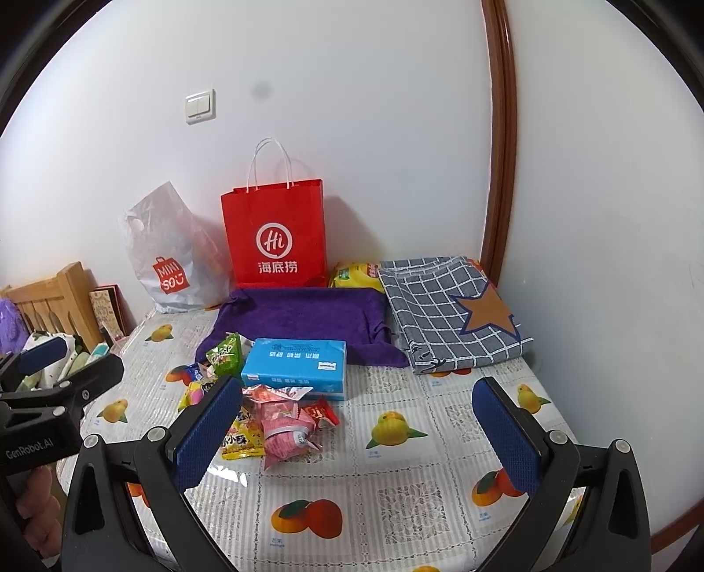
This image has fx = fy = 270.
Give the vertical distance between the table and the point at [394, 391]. ~0.0 inches
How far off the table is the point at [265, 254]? ~4.8 inches
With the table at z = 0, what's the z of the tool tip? ~9.4 inches
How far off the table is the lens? ~13.3 inches
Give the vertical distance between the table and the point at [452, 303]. ~1.1 inches
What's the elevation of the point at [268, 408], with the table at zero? ~1.0 inches
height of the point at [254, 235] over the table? ~6.6 inches
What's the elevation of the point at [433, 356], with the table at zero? ~1.4 inches
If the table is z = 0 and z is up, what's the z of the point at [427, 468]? ~0.0 inches
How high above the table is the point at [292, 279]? ~2.2 inches
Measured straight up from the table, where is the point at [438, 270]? ~2.4 inches
